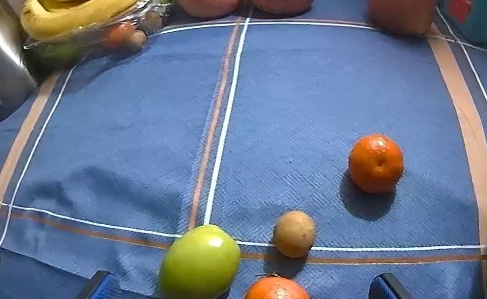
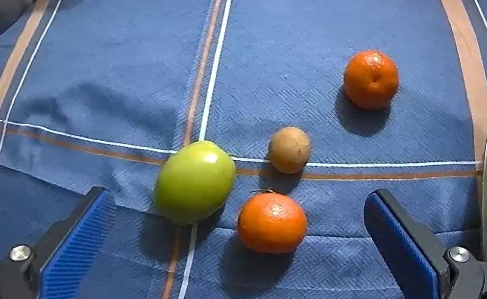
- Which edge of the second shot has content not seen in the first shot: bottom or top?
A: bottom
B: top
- A: bottom
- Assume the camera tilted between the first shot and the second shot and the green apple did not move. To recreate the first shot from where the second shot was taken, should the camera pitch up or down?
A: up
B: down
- A: up
